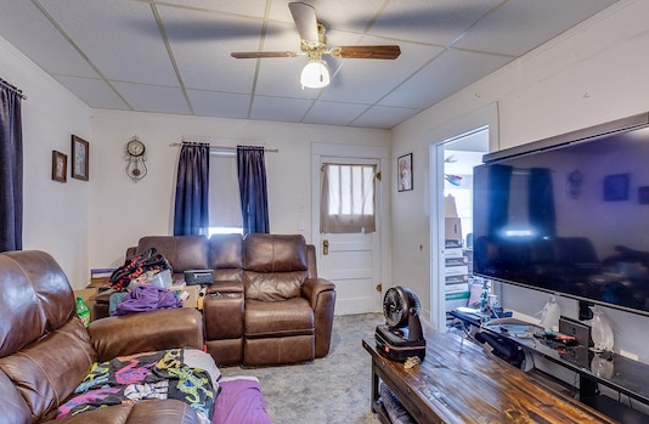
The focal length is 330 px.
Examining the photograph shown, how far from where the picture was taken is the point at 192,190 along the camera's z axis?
3737 millimetres

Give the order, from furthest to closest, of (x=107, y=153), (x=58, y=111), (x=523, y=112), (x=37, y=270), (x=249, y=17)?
(x=107, y=153), (x=58, y=111), (x=523, y=112), (x=249, y=17), (x=37, y=270)

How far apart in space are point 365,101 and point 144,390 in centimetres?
301

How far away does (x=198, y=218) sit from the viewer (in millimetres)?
3725

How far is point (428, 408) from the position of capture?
52.7 inches

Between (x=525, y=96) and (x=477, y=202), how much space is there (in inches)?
32.7

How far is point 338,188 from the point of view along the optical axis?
14.2 feet

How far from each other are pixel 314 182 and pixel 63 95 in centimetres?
264

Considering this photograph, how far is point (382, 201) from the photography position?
4.47 metres

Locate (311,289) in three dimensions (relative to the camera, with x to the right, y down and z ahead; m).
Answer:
(-0.12, 0.72, 3.03)

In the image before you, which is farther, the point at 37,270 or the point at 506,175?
the point at 506,175

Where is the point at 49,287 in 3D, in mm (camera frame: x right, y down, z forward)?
(-1370, 377, 1620)

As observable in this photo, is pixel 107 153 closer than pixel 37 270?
No

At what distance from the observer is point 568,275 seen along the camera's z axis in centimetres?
185

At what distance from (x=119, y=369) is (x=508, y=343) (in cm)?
218

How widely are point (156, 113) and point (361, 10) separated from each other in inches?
111

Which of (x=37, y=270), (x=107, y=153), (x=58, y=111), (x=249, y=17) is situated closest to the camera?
(x=37, y=270)

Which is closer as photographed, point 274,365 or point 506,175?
point 506,175

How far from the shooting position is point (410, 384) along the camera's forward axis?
1524 millimetres

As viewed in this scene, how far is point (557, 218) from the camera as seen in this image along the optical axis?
194 centimetres

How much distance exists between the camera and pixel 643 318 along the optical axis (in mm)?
1709

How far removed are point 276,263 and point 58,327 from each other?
1968 mm

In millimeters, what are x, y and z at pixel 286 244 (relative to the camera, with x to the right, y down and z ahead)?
(-407, 354, 3496)
